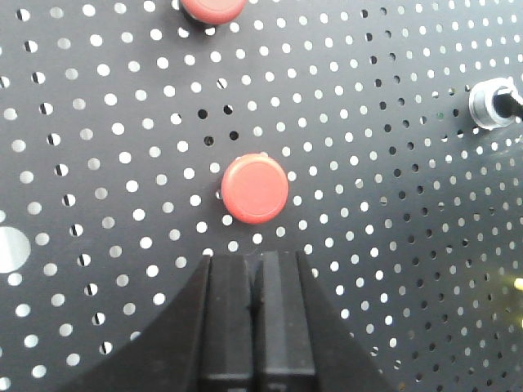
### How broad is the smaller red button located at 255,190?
A grasp on the smaller red button located at 255,190 requires a jaw opening of about 1.5 inches.

